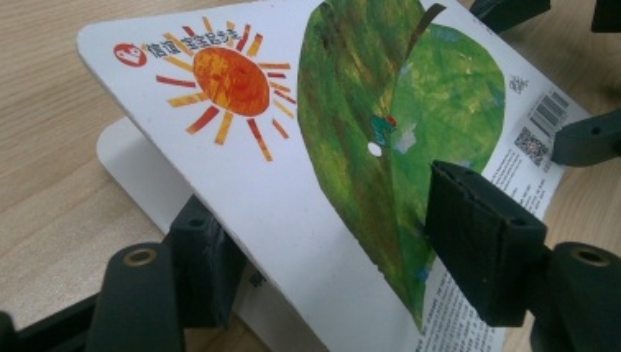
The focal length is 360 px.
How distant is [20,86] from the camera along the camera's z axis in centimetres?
11.8

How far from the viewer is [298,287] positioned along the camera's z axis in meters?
0.075

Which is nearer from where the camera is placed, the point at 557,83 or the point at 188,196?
the point at 188,196

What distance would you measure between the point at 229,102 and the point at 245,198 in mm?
25

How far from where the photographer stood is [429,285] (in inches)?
3.65

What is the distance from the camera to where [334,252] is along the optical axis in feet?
0.271

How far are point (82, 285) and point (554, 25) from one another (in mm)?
298

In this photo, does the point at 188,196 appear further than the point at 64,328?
Yes

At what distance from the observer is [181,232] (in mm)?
68

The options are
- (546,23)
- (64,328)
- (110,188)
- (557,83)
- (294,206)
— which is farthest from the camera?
(546,23)

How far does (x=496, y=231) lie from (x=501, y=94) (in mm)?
118

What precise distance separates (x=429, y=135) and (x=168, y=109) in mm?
86

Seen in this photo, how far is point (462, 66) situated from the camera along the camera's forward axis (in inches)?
6.37

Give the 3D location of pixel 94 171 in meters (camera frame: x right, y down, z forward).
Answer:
(-0.071, -0.001, 0.114)

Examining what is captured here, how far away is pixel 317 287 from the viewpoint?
0.252 ft

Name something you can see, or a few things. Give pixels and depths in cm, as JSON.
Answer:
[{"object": "orange sun", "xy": [227, 84], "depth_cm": 9.0}, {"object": "big green leaf", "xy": [396, 127], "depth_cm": 11.6}]

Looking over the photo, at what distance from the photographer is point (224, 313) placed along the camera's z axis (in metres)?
0.075

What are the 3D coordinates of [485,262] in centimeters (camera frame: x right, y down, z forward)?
(3.5, 1.7, 7.3)
